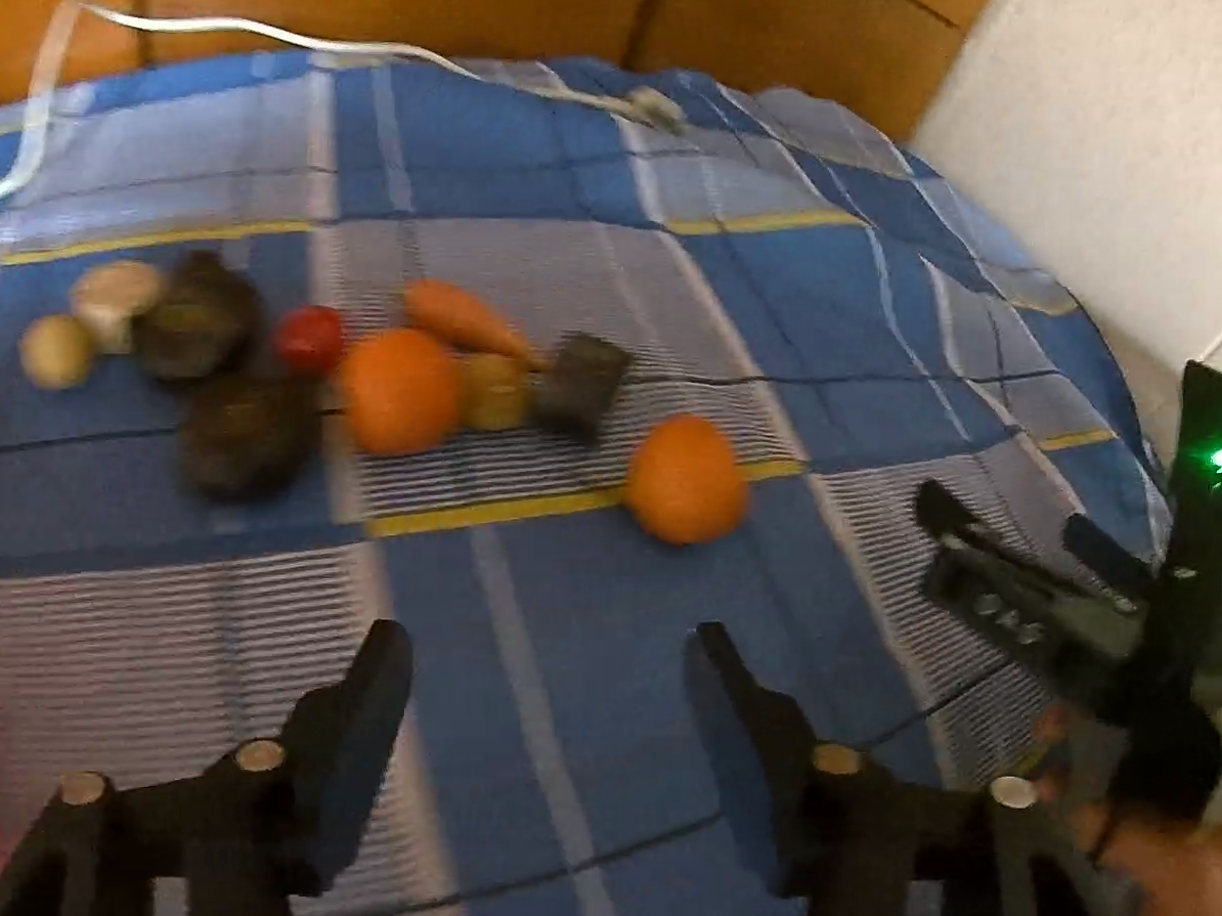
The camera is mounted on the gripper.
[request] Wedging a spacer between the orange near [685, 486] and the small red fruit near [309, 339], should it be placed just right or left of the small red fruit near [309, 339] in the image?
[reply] Right.
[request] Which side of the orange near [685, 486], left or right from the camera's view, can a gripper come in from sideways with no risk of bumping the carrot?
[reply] Right.
